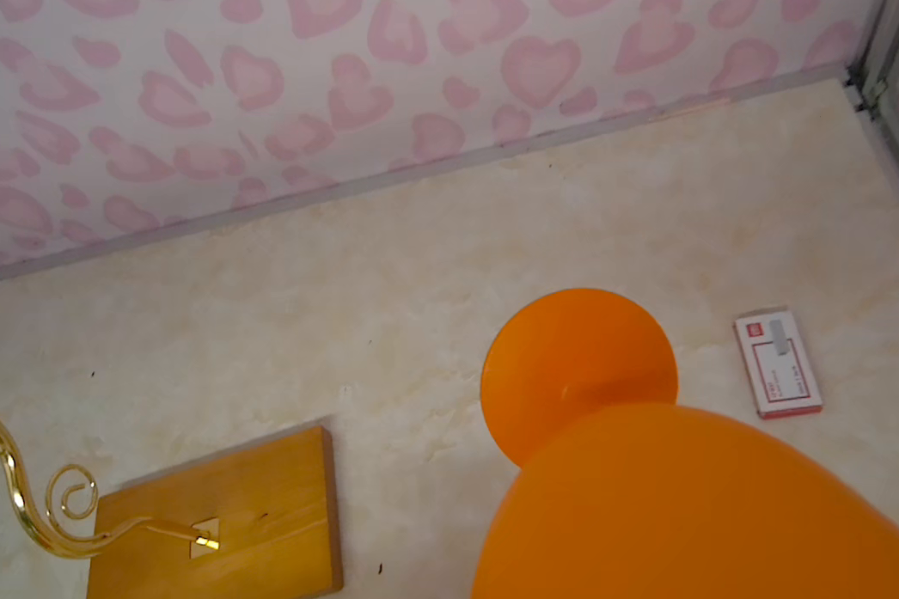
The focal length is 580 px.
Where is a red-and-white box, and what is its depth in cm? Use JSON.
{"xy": [769, 339], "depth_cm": 41.6}
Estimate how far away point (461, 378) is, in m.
0.482
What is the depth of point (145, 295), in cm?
63.1
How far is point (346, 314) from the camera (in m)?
0.545
